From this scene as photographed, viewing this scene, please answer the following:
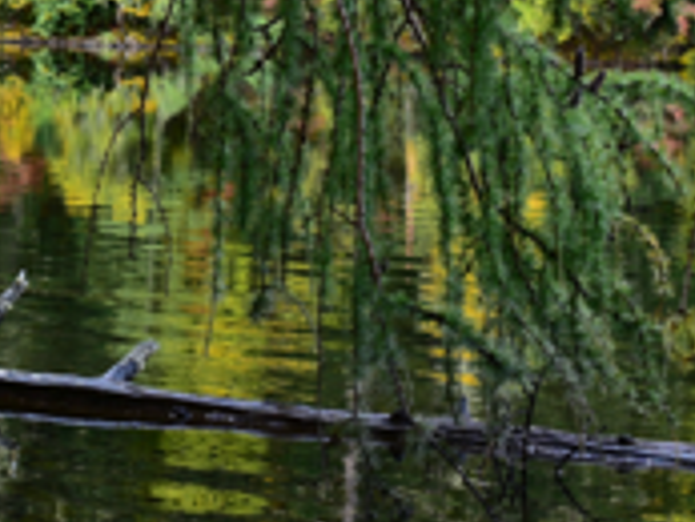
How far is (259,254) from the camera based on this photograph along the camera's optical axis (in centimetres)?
311

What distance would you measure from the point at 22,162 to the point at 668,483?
44.5 ft

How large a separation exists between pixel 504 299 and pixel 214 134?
0.49m

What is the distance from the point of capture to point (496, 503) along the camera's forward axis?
6445 millimetres

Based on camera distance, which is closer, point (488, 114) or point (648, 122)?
point (488, 114)

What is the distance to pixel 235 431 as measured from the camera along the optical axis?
23.5ft

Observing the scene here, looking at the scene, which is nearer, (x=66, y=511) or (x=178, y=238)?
(x=66, y=511)

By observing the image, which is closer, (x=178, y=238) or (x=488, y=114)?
(x=488, y=114)

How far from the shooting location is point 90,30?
45.7m

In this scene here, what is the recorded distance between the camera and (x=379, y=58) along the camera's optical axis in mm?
2711

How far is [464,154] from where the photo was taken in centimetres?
281

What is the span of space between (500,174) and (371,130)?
0.33 metres

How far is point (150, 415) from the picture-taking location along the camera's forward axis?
284 inches

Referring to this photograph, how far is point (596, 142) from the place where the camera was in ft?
11.4

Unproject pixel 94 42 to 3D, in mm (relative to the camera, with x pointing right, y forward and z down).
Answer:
(-5589, 46539, -4886)

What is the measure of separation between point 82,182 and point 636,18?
1530 cm

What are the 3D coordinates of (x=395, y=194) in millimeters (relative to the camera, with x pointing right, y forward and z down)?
(62, 2860, -89)

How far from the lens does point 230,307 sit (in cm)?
1113

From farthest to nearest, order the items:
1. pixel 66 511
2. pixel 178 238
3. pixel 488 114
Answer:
pixel 178 238, pixel 66 511, pixel 488 114

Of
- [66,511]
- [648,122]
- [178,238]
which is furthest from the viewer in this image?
[178,238]

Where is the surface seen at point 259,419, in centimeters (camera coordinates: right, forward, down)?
(-30, 711, 53)

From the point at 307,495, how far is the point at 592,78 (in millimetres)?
2788

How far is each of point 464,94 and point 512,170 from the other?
0.23 m
